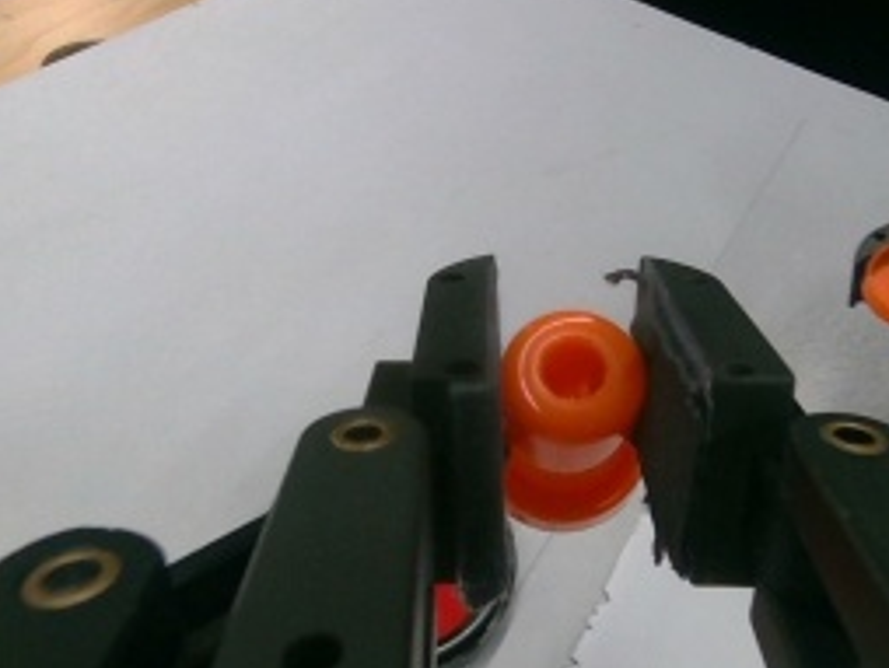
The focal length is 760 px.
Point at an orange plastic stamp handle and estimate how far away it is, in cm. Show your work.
Location: (572, 358)
Opposite edges: (574, 313), (574, 529)
Apparent size = 529 - 313 = 216 px
Real size ~ 3.0 cm
Distance from the camera = focal length * real size / apparent size = 760 * 3.0 / 216 = 10.6 cm
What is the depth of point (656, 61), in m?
0.429
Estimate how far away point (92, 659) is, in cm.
4.9
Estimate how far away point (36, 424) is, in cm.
22.2
